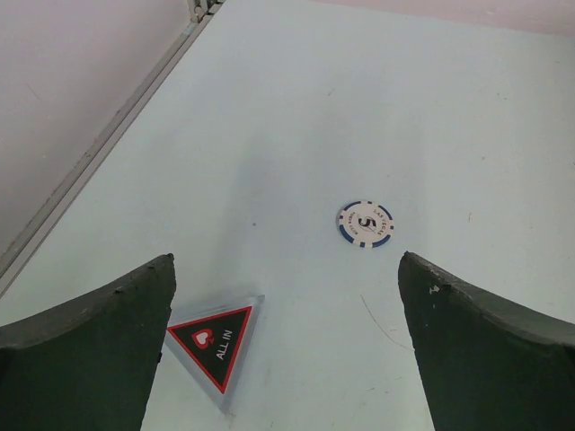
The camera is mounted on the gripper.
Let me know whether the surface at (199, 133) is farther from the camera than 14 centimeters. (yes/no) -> yes
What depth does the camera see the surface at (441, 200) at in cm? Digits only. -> 29.7
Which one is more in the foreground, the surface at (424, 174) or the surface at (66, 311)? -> surface at (66, 311)
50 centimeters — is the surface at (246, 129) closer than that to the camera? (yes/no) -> yes
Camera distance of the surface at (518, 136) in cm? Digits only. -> 33.8
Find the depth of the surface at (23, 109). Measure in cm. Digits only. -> 30.4
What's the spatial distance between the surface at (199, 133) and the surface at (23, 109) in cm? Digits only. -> 13.7
